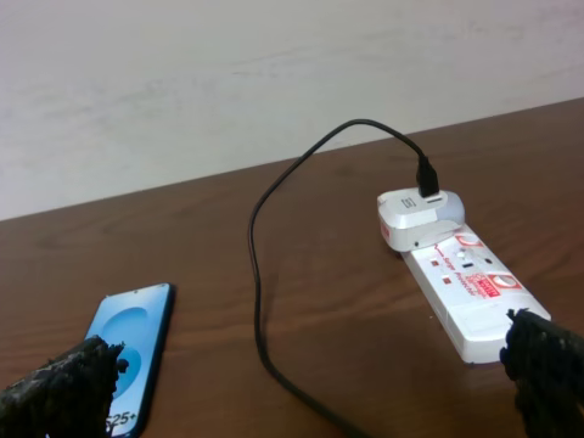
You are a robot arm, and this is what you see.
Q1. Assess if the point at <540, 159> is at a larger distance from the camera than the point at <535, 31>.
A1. no

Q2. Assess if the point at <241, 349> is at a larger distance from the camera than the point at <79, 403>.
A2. yes

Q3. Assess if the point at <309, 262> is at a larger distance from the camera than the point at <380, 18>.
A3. no

